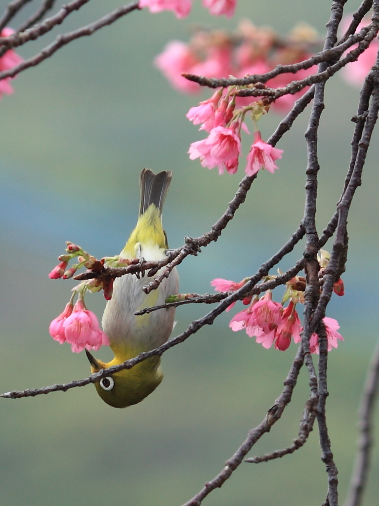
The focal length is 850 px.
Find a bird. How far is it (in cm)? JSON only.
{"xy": [136, 300], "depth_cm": 36.6}
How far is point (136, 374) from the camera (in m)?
0.377
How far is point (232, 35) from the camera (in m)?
0.361
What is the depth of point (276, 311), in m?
0.272
